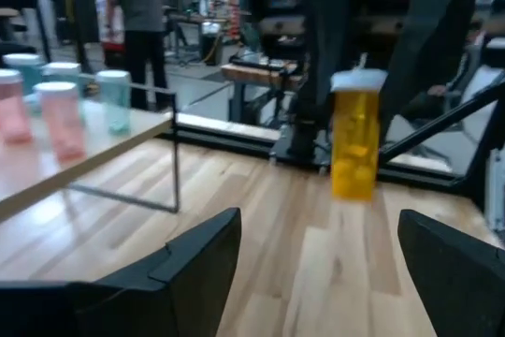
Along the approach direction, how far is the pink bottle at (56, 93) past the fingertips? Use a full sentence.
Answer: Ignoring sideways offset, the pink bottle at (56, 93) is ahead of the fingertips along the tool axis by 5.8 inches.
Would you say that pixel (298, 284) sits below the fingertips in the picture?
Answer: Yes.
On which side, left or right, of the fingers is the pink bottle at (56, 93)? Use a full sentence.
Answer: To line up with the pink bottle at (56, 93), the gripper must shift left.
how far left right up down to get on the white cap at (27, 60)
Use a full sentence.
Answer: Aiming the tool tip at the white cap at (27, 60) without moving forward requires 11.6 inches to the left and 2.2 inches up.
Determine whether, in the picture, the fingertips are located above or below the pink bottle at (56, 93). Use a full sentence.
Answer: The fingertips appear below the pink bottle at (56, 93) in the picture.
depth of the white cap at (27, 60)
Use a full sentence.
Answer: The distance between the lens and the white cap at (27, 60) is 12.3 inches.
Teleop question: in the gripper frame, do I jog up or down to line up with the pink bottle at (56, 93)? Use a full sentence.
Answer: In the tool frame, pointing straight at the pink bottle at (56, 93) requires the gripper to move up.
